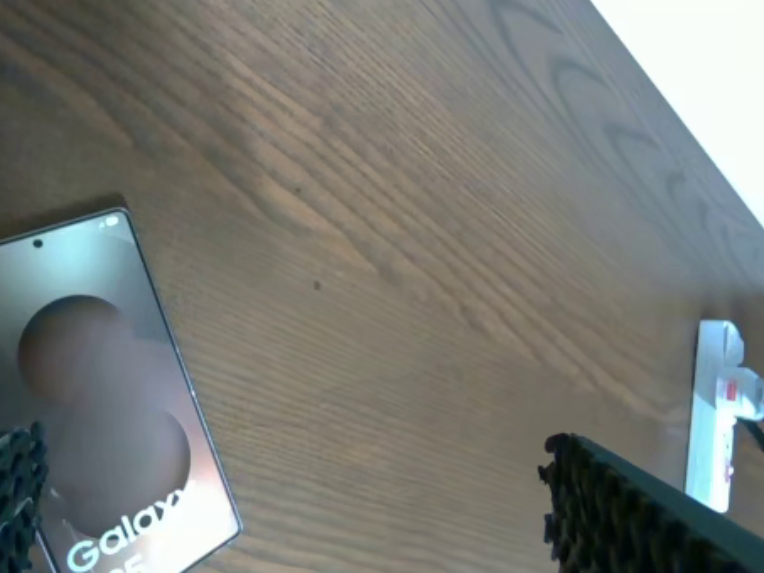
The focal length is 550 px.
How far must the fingertips go to be at the phone?
Options: 64.6cm | 130.5cm | 32.0cm | 15.9cm
Answer:
15.9cm
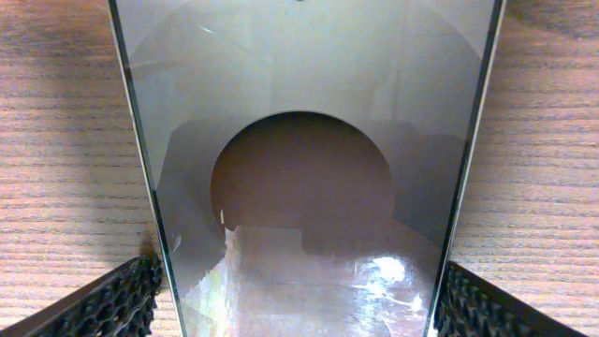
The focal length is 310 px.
How far must the fingertips go to be at the phone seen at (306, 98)?
Options: 5.6cm | 3.4cm
Answer:
5.6cm
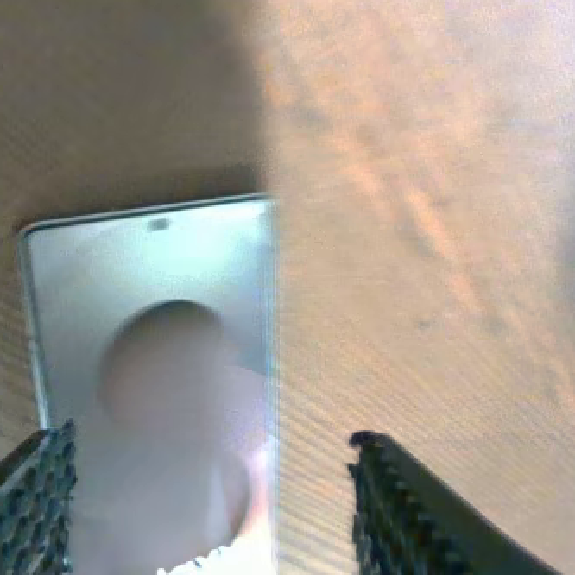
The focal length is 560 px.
How far must the fingertips go to be at the phone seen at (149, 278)?
Options: 3.5cm | 7.7cm
Answer:
7.7cm
